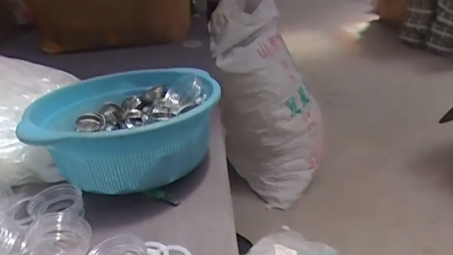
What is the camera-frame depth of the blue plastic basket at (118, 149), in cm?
62.9
